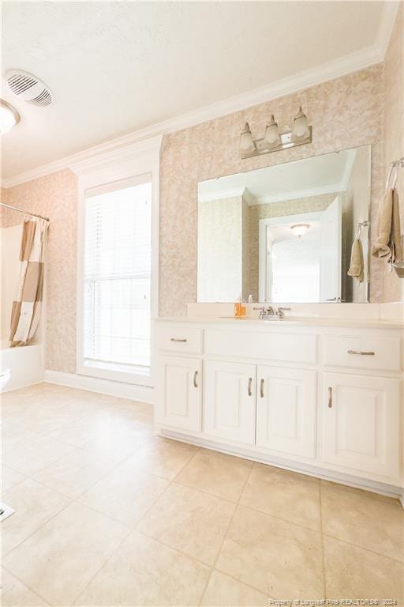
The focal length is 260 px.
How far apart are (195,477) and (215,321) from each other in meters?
0.87

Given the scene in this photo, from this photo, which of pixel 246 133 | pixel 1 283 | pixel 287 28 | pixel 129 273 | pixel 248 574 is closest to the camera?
pixel 248 574

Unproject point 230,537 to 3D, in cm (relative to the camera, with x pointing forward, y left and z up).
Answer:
(106, -11, -94)

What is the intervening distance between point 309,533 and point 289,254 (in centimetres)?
160

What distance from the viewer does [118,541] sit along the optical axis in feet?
3.39

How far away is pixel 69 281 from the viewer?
307cm

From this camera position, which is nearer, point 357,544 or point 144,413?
point 357,544

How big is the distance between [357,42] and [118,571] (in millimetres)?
2979

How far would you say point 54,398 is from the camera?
261 centimetres

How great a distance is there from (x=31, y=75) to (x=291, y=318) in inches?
102

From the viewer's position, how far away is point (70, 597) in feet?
2.73

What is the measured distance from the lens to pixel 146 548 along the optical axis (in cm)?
101

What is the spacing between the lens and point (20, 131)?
257cm

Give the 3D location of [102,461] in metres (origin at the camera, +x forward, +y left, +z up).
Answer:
(1.57, 0.60, -0.94)

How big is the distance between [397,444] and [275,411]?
56 cm

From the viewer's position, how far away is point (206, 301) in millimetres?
2234

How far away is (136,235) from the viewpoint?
8.58 ft

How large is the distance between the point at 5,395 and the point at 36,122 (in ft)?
8.76

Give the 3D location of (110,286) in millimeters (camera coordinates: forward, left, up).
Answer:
(2805, 982, 181)

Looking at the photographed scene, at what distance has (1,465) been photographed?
1.53m

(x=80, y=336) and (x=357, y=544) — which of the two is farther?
(x=80, y=336)

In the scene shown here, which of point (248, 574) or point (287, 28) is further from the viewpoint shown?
point (287, 28)

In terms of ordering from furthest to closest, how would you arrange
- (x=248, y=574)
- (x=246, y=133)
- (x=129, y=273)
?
(x=129, y=273) → (x=246, y=133) → (x=248, y=574)
